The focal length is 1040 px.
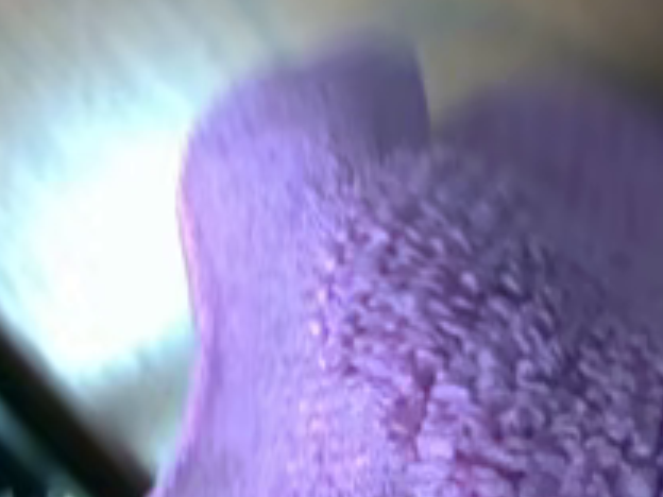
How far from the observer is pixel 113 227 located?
1.132ft

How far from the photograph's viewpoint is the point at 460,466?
79 mm

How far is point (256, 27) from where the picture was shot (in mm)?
327

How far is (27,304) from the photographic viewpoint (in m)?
0.355

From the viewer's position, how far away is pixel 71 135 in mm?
346

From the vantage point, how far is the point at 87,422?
1.158 ft

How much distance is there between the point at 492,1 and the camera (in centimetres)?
30.6

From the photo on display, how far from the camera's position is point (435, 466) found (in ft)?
0.265

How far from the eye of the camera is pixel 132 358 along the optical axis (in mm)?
347
